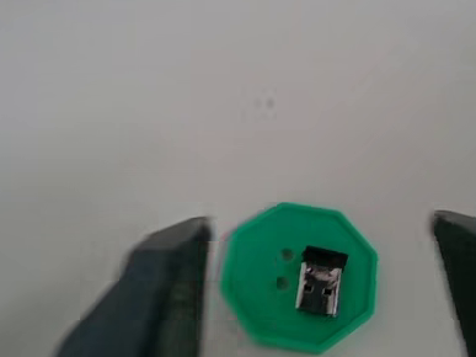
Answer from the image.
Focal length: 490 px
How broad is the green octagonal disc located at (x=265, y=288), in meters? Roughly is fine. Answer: 0.05 meters
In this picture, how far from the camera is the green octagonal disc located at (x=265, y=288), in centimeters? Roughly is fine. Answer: 14 centimeters
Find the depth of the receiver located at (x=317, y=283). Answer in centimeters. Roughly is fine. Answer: 14 centimeters
